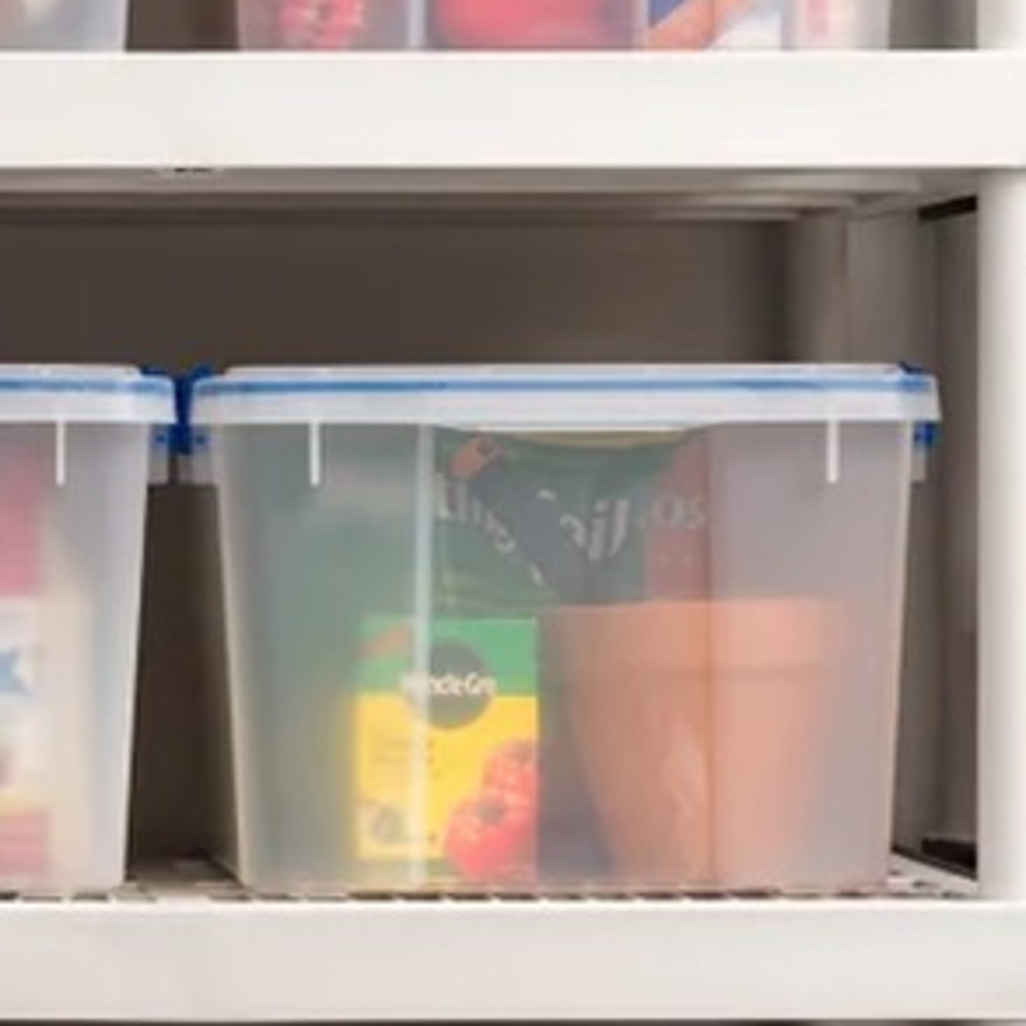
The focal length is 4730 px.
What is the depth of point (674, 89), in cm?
259.3
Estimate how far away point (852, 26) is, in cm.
265.7
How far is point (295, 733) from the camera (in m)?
2.637
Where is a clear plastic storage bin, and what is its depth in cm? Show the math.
Pixel: (562, 621)
Edge pixels: (232, 628), (898, 621)
Size in the image = √((898 − 232)² + (628 − 621)²) = 666 px
True size ≈ 37.1 cm
Depth = focal length × true size / size in the image = 4730 × 37.1 / 666 = 263.5 cm
